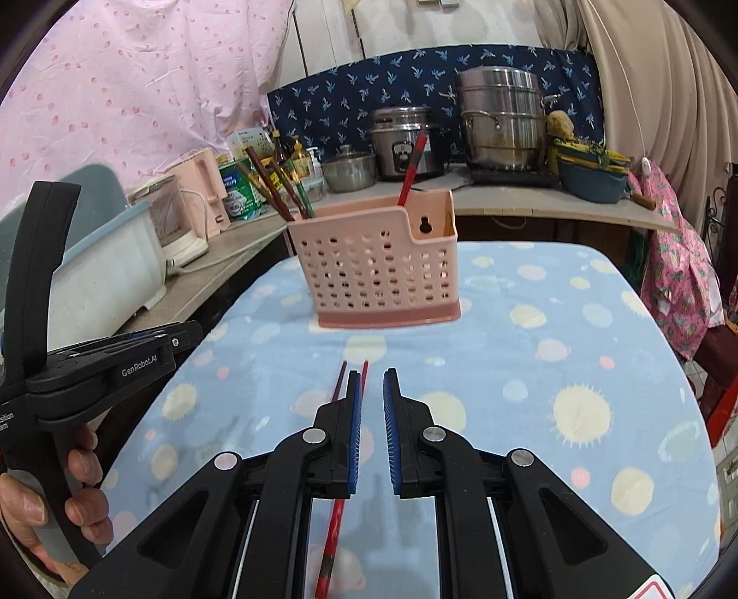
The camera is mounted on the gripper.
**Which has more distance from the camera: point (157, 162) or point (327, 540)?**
point (157, 162)

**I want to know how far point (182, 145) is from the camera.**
approximately 26.0 in

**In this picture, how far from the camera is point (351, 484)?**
approximately 2.6 in

